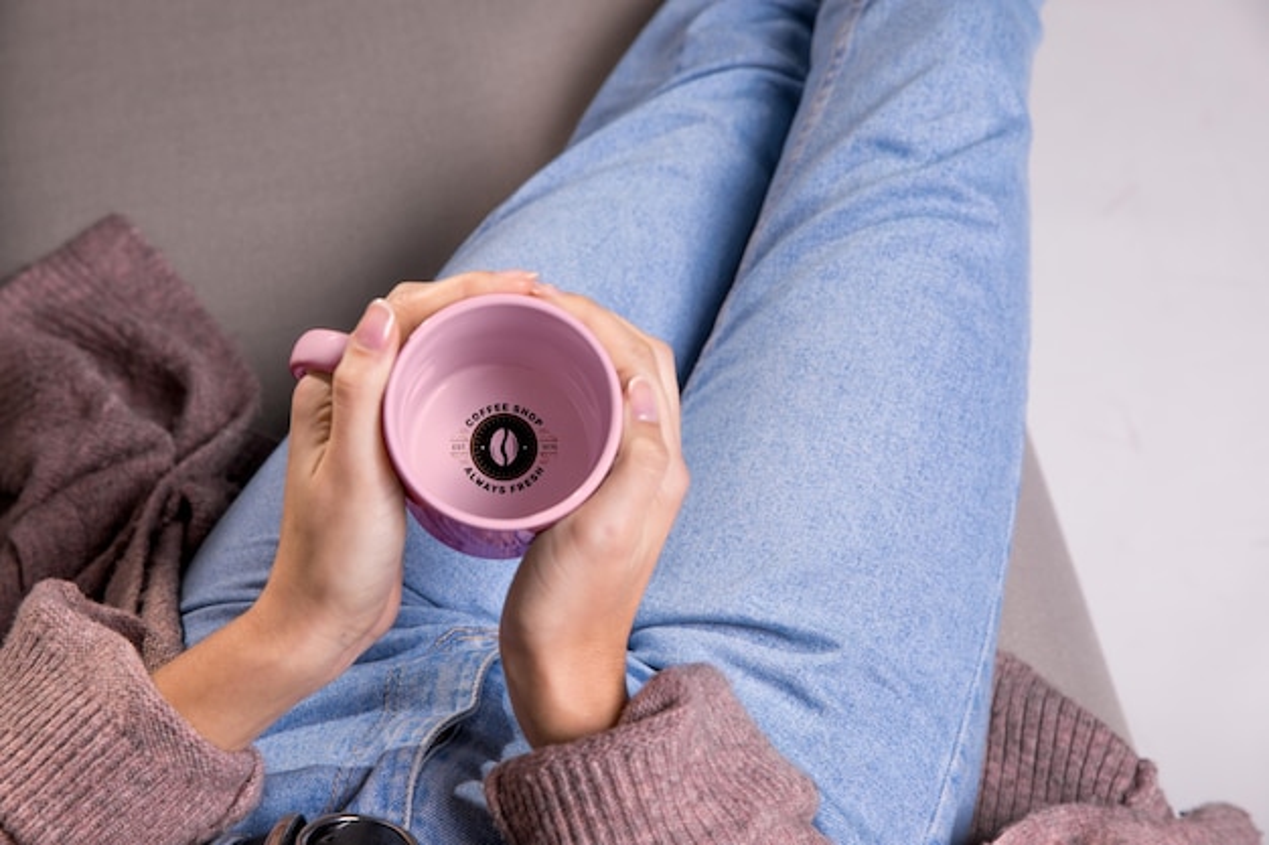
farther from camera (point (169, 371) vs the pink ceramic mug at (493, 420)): Point (169, 371).
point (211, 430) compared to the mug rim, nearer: The mug rim.
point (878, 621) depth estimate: 782 mm.
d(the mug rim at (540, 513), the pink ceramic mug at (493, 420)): 85 mm.
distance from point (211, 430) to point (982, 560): 367 mm.
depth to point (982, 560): 824 mm.
